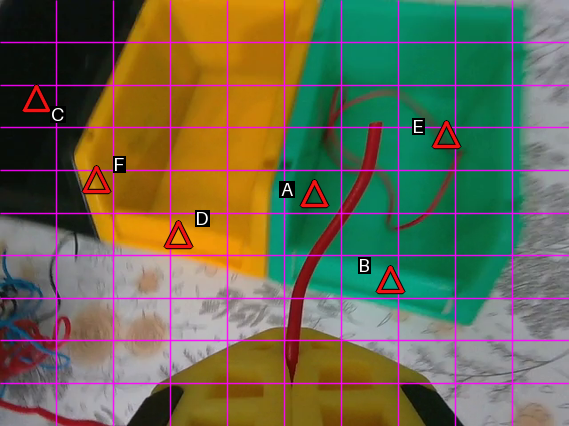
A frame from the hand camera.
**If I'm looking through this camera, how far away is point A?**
25.7 centimeters

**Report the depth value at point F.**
21.2 centimeters

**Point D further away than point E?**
no

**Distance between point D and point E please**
20.6 centimeters

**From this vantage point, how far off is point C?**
28.7 centimeters

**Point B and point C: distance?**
31.3 centimeters

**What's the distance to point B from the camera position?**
19.4 centimeters

